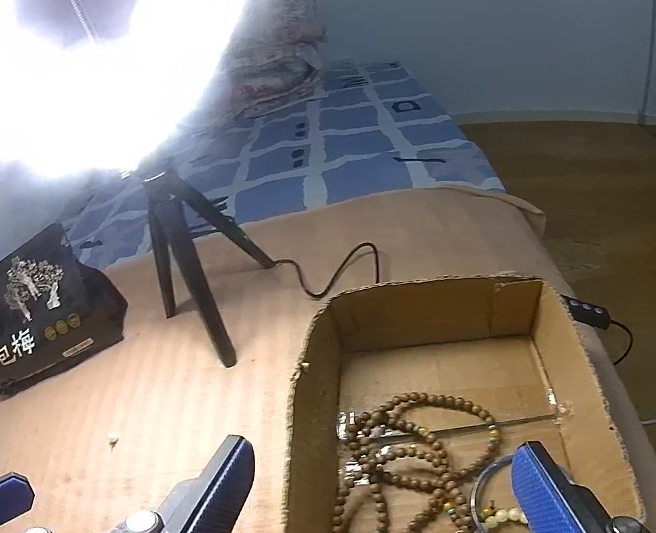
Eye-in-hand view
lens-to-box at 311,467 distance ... 21.5cm
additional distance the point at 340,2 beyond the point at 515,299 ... 97.9cm
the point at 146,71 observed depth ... 24.0cm
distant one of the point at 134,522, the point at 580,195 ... The point at 580,195
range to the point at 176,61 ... 23.5cm
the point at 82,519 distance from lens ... 25.1cm
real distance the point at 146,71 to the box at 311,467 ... 28.2cm
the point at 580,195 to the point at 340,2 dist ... 105.4cm
